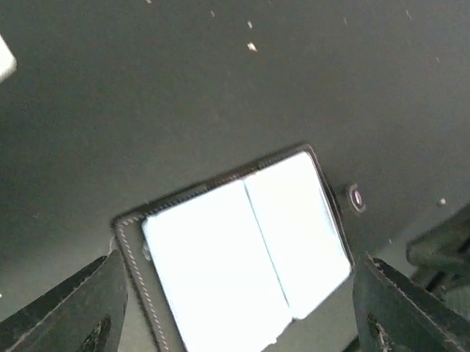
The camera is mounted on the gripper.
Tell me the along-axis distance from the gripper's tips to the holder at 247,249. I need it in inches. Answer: The gripper's remaining advance to be level with the holder at 247,249 is 3.8 inches.
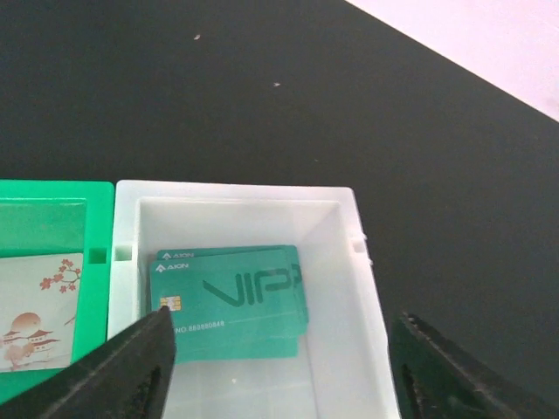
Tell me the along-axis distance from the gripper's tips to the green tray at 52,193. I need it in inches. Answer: The gripper's remaining advance to be level with the green tray at 52,193 is 2.4 inches.
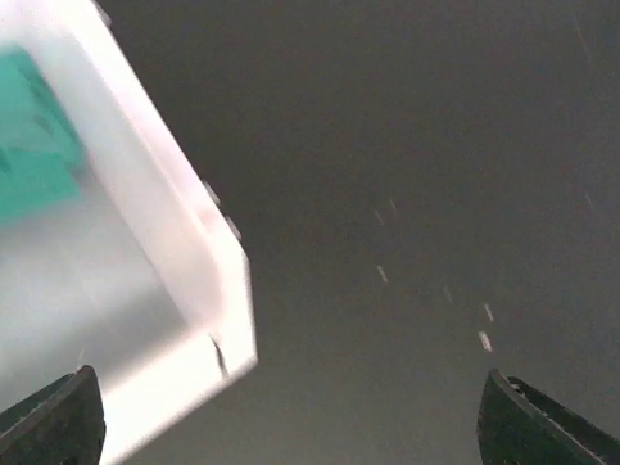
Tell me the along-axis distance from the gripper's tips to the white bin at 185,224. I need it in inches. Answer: The gripper's remaining advance to be level with the white bin at 185,224 is 3.4 inches.
